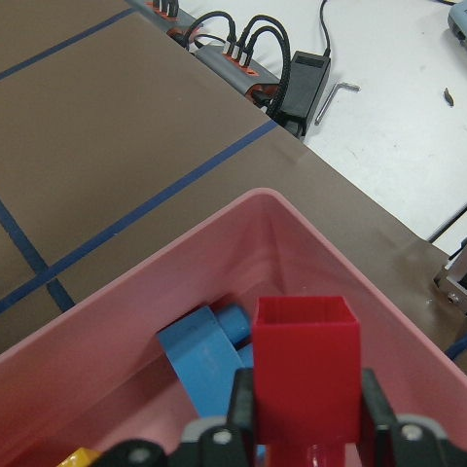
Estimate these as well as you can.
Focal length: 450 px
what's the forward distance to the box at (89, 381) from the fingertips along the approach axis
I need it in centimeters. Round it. It's 11 cm.
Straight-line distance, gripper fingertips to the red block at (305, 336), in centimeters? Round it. It's 4 cm.
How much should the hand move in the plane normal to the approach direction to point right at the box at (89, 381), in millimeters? It's 124 mm to the left and 47 mm down.
